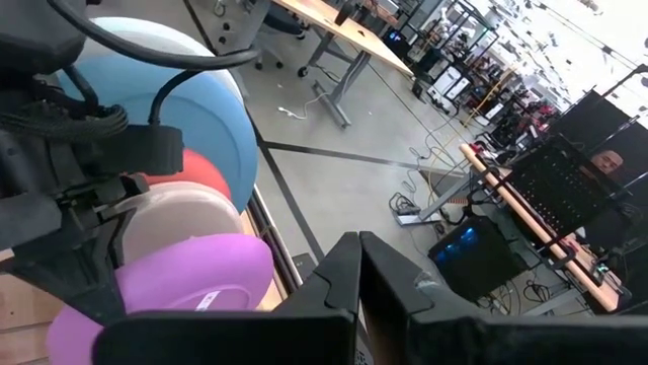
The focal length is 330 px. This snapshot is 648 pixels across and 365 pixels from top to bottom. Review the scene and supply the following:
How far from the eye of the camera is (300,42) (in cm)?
417.9

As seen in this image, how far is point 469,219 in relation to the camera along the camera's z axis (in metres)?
2.437

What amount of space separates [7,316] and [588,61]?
560.2 centimetres

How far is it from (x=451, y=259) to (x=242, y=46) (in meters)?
2.251

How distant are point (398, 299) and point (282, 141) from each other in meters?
2.436

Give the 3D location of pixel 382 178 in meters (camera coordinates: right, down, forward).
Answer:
(0.514, -0.053, 3.002)

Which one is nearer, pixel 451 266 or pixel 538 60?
pixel 451 266

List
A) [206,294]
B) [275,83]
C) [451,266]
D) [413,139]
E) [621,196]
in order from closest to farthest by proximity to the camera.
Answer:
[206,294], [621,196], [451,266], [275,83], [413,139]

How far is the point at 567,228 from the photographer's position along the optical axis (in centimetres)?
187.4

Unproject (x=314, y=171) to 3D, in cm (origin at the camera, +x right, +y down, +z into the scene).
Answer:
(-8.7, -9.6, 243.5)

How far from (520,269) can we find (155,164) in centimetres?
243.1

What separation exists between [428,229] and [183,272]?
9.255ft

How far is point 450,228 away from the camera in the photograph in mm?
3012

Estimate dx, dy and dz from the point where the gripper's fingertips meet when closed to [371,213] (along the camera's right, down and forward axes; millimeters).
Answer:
(333, 200, 2392)

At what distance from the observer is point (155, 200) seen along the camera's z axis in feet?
0.928

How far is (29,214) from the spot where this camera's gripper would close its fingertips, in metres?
0.150

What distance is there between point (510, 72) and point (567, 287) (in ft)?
12.010

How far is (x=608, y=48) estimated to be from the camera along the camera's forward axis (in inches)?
159.17

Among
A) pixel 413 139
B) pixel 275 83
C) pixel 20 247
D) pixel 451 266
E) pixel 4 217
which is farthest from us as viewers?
pixel 413 139

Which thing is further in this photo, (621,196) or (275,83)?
(275,83)

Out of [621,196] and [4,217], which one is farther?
[621,196]

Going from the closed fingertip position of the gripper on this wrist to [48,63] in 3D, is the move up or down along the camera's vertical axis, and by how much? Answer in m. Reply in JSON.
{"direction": "up", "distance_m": 0.079}

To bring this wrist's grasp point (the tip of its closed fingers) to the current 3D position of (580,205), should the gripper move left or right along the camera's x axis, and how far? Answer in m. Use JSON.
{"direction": "right", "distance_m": 1.422}

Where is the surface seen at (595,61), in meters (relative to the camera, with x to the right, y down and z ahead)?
(3.430, -1.568, 4.114)

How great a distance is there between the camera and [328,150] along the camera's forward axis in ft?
9.104

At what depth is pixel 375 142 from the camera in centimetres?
348.0

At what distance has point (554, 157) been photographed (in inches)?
75.17
